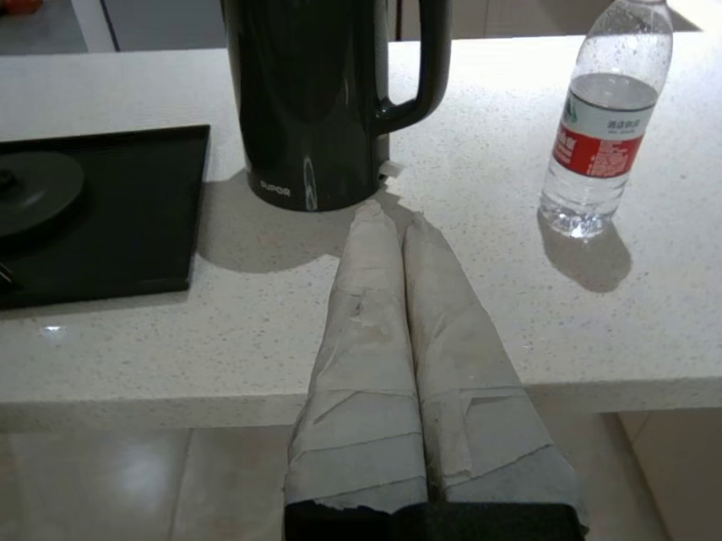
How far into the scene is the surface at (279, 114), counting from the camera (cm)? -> around 43.2 centimeters
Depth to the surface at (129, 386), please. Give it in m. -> around 0.347 meters
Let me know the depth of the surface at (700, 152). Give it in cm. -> around 54.4 centimeters
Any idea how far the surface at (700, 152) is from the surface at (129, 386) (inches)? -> around 22.1 inches
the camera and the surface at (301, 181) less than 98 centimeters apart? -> yep
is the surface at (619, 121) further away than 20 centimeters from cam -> yep
